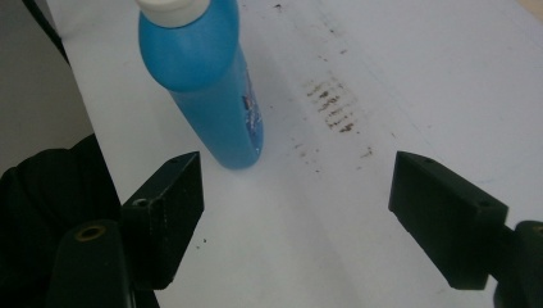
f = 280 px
> Which is the more distant of the bottle at column 209, row 82 and the surface at column 51, row 236?
The surface at column 51, row 236
> depth of the surface at column 36, row 60
1.143 m
> Please compare the surface at column 323, row 122 and the surface at column 165, row 44 and say which is nearer to the camera.
The surface at column 165, row 44
> Which has the lower depth value, the surface at column 135, row 241 or the surface at column 478, row 94?
The surface at column 135, row 241
> What distance is there between the surface at column 478, row 94 and the bottle at column 209, row 82?
0.295 m
> Find the distance between the surface at column 19, row 62 and the camera.
1.146 m
> How far from the surface at column 135, row 241 is the surface at column 323, row 122?
0.248 m
